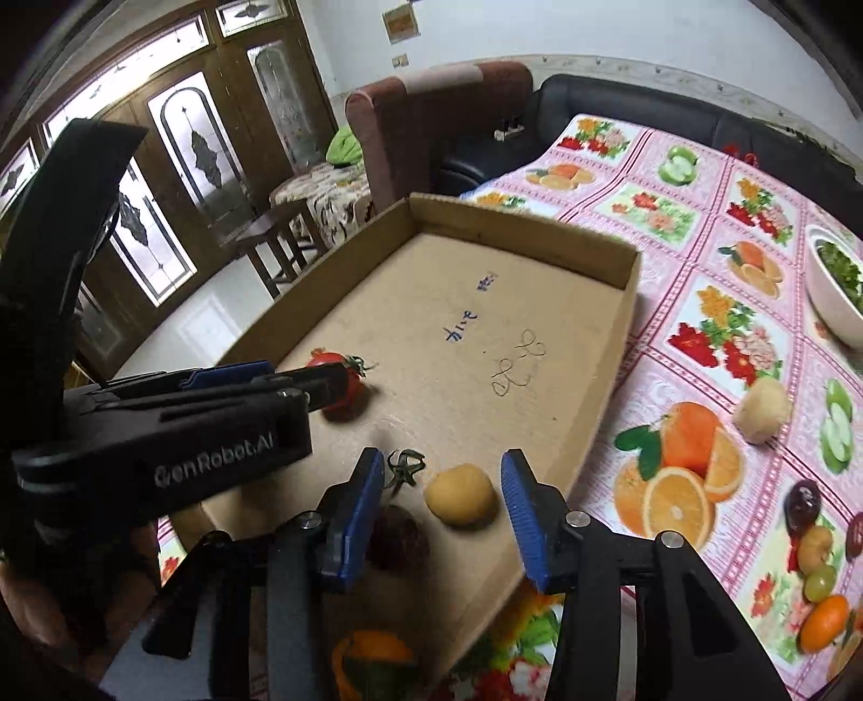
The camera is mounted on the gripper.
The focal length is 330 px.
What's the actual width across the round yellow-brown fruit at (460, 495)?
The estimated width of the round yellow-brown fruit at (460, 495) is 2.8 cm.
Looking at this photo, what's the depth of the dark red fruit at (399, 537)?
From where the picture was taken, the dark red fruit at (399, 537) is about 12.3 cm away.
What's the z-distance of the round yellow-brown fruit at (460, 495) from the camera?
From the viewpoint of this photo, the round yellow-brown fruit at (460, 495) is 12.9 cm away.
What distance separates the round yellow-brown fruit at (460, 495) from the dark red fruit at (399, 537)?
The Euclidean distance from the round yellow-brown fruit at (460, 495) to the dark red fruit at (399, 537) measures 3.1 cm.
